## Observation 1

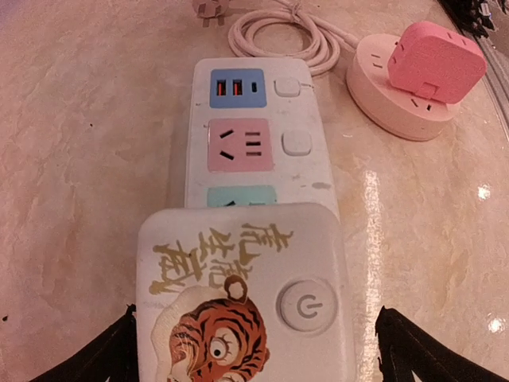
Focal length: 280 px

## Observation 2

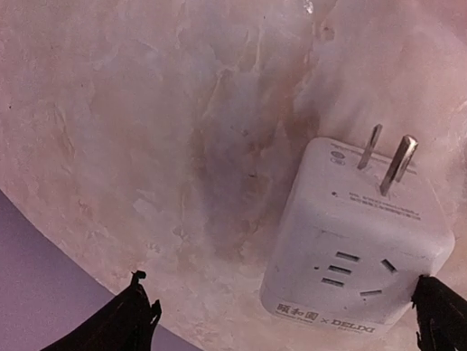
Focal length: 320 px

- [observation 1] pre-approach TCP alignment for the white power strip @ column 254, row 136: 0.001 metres to the left, 0.048 metres up
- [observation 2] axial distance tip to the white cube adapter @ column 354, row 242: 0.006 metres
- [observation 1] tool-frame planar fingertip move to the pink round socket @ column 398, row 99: 0.101 metres to the right, 0.069 metres up
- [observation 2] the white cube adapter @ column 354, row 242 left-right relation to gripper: right
